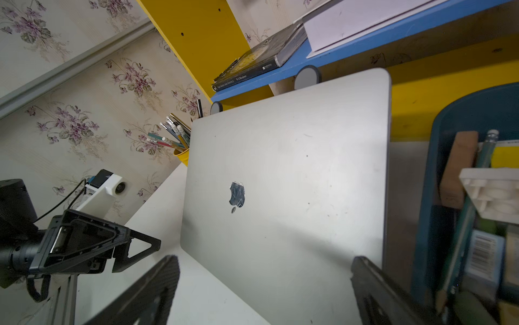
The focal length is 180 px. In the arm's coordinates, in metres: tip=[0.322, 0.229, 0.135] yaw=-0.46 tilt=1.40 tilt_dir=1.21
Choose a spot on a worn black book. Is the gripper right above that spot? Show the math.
Worn black book: pixel (271, 53)
Spot straight below the gripper: (319, 315)
Gap right in the picture ~ 0.035 m, ignoring height (the point only appears left of the landing spot because of the viewpoint)
Gap up in the picture ~ 0.300 m
Picture right, in the arm's axes = (cos(yaw), sin(yaw)) = (cos(-0.46), sin(-0.46)) = (0.896, -0.444)
Picture up, in the arm's axes = (-sin(yaw), cos(yaw)) = (0.444, 0.896)
Move = gap right * picture right + gap up * picture up = 0.035 * (0.896, -0.444) + 0.300 * (0.444, 0.896) = (0.165, 0.253) m
Goal = tip + move = (0.322, 0.229) + (0.165, 0.253) = (0.487, 0.482) m
Length of the move = sqrt(0.165**2 + 0.253**2) = 0.302 m
Lined up (within 0.02 m)? 0.302 >= 0.02, so no
